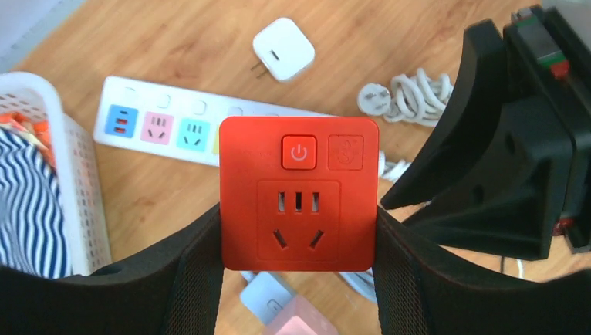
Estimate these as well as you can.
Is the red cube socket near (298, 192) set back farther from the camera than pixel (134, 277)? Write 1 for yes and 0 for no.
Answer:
1
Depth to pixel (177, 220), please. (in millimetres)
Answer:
397 mm
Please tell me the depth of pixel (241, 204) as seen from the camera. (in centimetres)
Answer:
12.2 cm
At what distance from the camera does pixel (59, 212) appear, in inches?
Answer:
13.5 in
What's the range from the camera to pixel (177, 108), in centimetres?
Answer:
37.3 cm
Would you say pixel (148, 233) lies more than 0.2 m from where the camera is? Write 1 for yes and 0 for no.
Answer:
1
